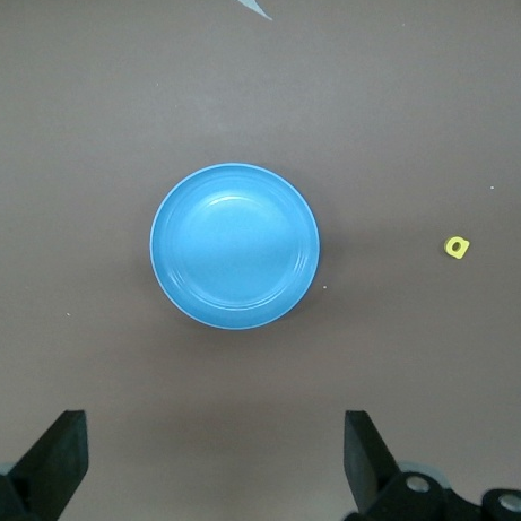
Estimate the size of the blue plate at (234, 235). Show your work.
Actual size ~ 19.8 cm
Edges: (150, 246), (319, 246)
Size in pixels = 319 - 150 = 169 px
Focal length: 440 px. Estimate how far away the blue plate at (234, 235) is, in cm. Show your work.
Distance = focal length * actual size / size in pixels = 440 * 19.8 / 169 = 51.6 cm
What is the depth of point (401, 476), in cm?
10.9
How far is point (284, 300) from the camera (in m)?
0.530
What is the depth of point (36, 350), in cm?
56.6
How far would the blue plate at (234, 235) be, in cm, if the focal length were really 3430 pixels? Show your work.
Distance = focal length * actual size / size in pixels = 3430 * 19.8 / 169 = 401.9 cm
